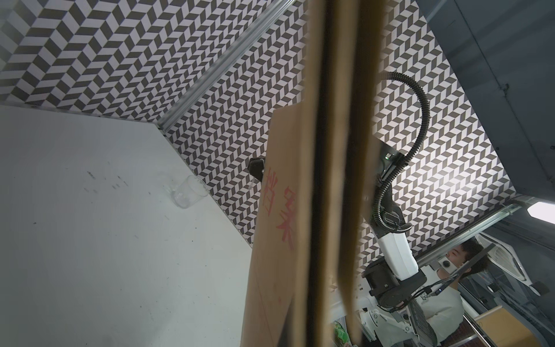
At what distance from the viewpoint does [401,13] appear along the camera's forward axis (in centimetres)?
61.7

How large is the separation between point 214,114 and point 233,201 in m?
0.33

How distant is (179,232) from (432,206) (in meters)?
0.86

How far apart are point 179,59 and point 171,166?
0.994ft

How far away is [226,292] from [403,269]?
46.0 cm

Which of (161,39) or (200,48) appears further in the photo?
(200,48)

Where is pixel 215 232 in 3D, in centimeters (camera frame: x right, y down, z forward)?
(-26.7, 14.4, 65.1)

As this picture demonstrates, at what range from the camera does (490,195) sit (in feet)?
2.36

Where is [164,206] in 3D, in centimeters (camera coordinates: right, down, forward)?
(-36.5, 5.2, 54.0)

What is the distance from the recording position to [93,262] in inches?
13.63

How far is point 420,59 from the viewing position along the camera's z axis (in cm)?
63.1

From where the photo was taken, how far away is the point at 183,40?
20.46 inches

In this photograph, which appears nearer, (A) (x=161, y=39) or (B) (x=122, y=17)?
(B) (x=122, y=17)

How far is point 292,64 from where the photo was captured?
0.68 m

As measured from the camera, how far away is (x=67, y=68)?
0.40 meters

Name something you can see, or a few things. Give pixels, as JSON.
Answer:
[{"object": "bag", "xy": [279, 240]}]

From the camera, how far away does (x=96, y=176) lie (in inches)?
17.16

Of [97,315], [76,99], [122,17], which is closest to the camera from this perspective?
[97,315]
